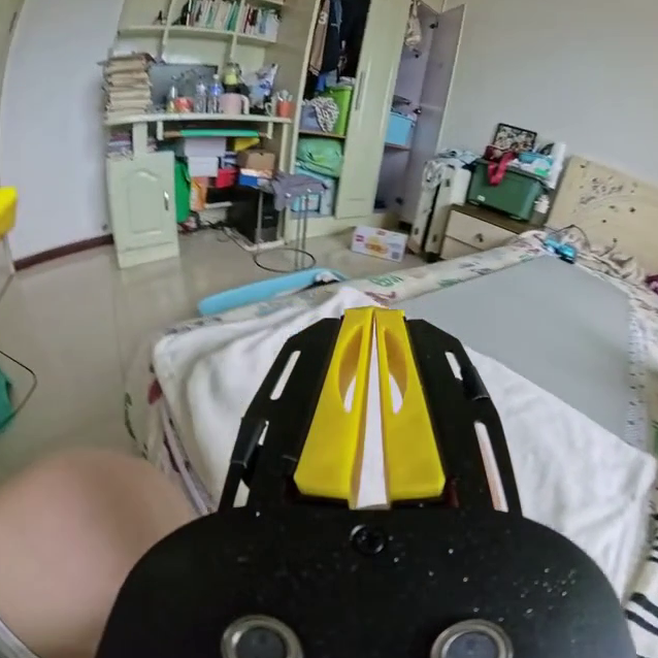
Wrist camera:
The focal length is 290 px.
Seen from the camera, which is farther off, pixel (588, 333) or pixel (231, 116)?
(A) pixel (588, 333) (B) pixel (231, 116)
(B)

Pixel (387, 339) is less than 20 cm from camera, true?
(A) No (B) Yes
(B)

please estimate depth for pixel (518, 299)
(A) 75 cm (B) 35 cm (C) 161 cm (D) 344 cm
(A)

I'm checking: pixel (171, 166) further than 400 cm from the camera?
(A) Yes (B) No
(B)

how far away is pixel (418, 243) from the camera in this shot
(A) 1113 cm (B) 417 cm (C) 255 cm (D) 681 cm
(C)

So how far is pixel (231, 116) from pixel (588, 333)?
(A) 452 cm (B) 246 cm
(B)

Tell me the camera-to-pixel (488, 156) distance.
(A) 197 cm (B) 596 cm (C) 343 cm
(A)

